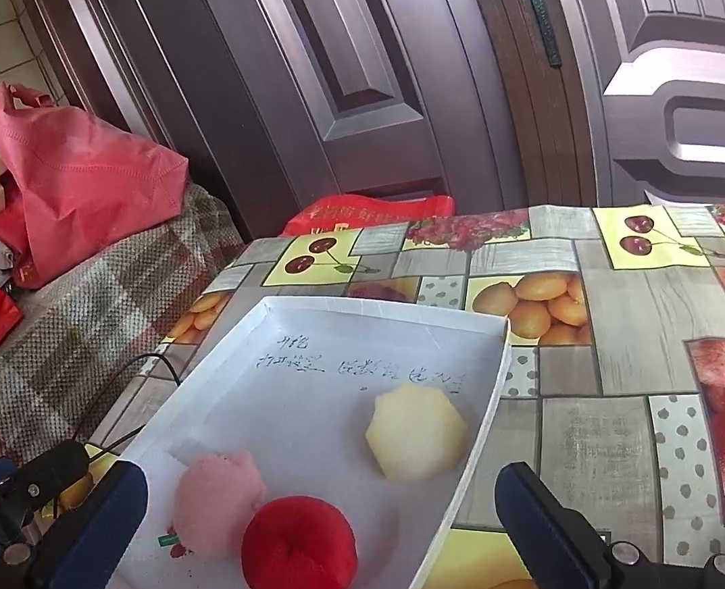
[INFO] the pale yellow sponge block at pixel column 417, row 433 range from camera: 0.26m
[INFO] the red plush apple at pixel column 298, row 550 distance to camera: 0.18m
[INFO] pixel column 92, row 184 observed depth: 0.48m
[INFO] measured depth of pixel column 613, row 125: 0.59m
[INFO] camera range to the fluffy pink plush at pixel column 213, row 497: 0.23m
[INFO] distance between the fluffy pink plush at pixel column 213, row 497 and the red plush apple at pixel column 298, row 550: 0.08m
